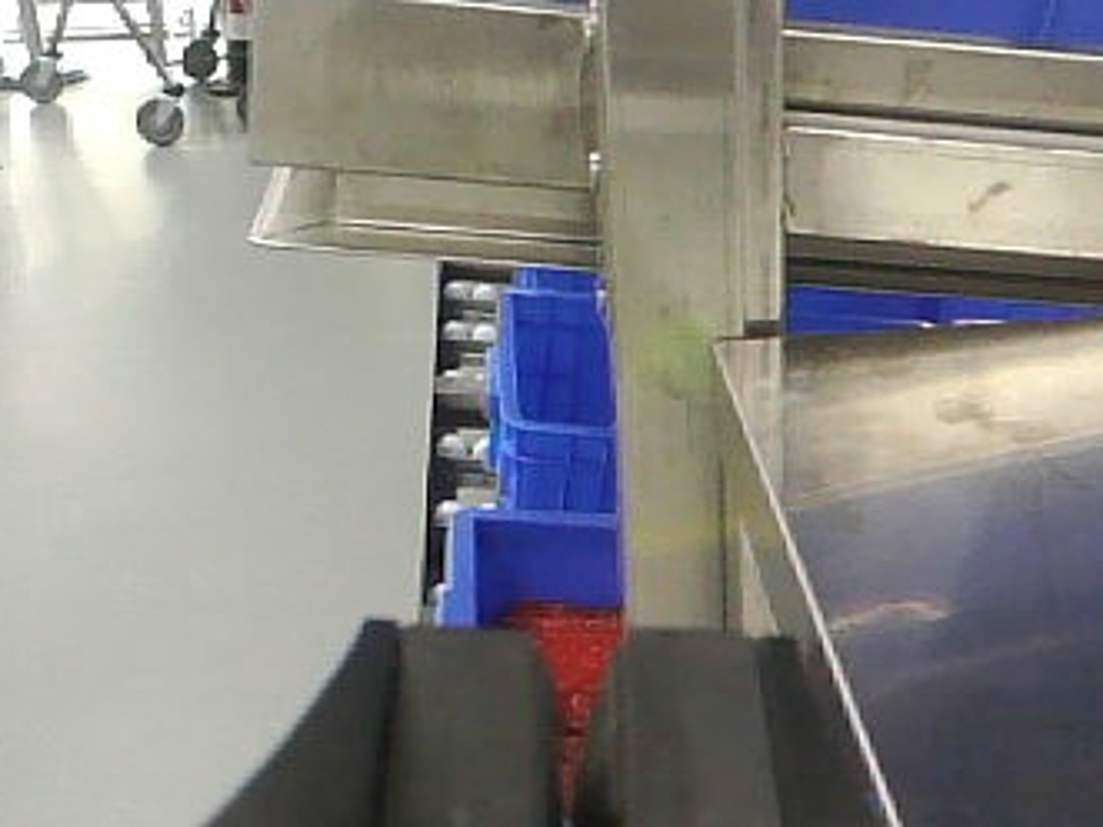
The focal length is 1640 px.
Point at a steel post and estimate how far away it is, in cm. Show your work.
Position in the image: (684, 88)
Edge pixels: (600, 142), (780, 140)
Size in the image = √((780 − 600)² + (142 − 140)²) = 180 px
Real size ≈ 6.1 cm
Depth = focal length × real size / size in the image = 1640 × 6.1 / 180 = 55.6 cm
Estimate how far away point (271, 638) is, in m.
1.753
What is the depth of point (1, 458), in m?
2.212
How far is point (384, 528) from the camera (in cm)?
197.6
